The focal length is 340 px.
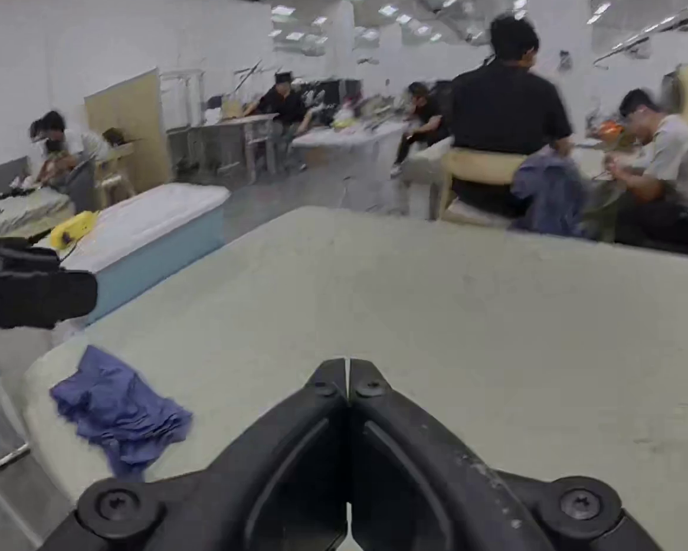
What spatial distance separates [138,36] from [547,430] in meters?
5.731

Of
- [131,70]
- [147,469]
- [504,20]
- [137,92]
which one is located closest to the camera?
[147,469]

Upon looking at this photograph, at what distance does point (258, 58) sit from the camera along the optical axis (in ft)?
17.513

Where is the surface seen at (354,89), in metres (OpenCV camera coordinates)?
(0.214, -3.840, 6.213)

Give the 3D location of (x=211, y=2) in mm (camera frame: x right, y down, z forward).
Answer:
(-2366, -4551, 4108)

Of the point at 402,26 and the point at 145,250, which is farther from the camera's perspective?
the point at 402,26

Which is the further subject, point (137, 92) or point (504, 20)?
point (137, 92)

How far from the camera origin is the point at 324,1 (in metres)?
5.479

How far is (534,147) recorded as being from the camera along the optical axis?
1018 mm

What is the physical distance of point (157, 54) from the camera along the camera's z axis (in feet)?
12.271

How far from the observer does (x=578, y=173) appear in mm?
949

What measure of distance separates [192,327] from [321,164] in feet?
13.562

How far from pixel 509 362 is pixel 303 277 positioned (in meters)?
0.530

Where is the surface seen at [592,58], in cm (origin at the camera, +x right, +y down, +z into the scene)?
(437.7, -357.5, 386.9)

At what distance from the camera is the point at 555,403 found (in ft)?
1.485

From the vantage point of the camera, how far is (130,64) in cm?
345.6

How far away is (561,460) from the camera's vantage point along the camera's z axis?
1.206 feet

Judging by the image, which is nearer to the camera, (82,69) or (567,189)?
(567,189)

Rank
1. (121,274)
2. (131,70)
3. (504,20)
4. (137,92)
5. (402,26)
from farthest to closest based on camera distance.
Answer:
1. (402,26)
2. (131,70)
3. (137,92)
4. (504,20)
5. (121,274)

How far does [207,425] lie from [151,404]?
9.6 cm

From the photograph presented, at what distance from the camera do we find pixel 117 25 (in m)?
3.062

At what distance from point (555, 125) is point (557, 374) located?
0.970 metres

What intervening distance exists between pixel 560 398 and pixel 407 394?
0.844 ft
